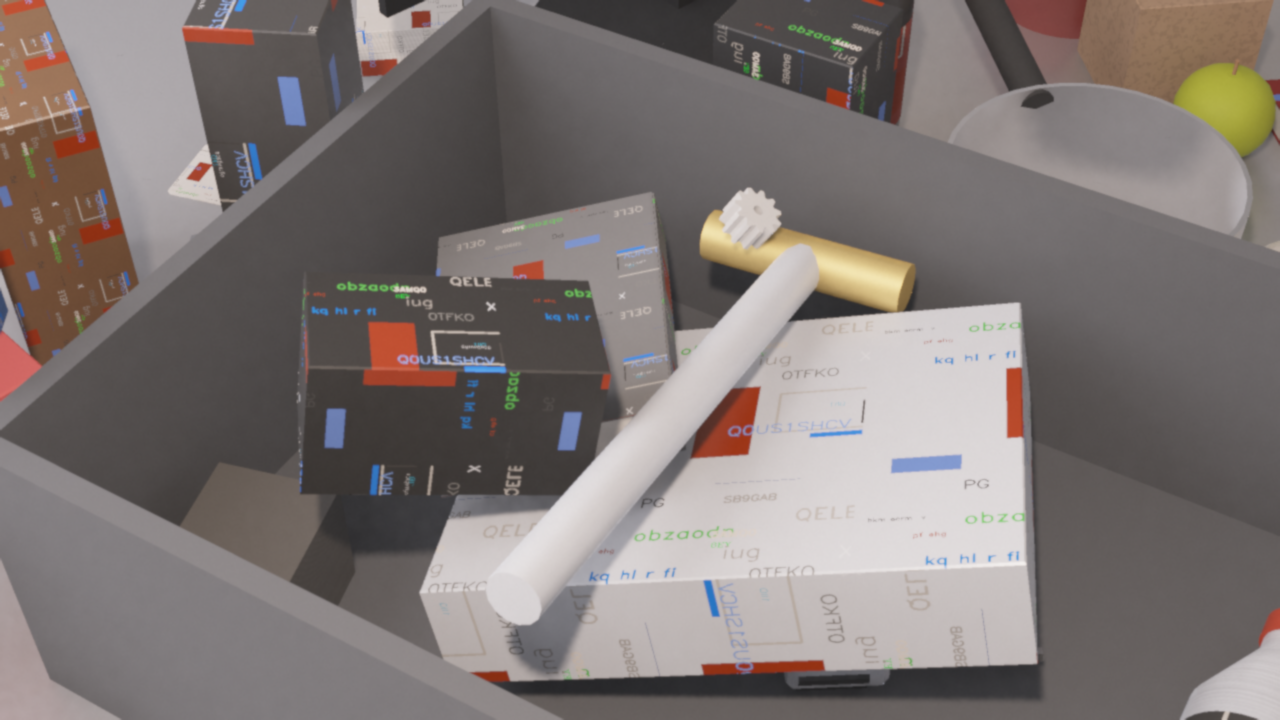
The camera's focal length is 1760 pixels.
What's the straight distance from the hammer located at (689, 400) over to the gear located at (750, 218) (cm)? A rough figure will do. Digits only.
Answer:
14
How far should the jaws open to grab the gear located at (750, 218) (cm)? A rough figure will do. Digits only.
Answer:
3
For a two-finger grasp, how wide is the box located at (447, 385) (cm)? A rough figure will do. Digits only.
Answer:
13
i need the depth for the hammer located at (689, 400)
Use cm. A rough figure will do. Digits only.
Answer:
79
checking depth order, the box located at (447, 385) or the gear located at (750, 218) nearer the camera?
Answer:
box
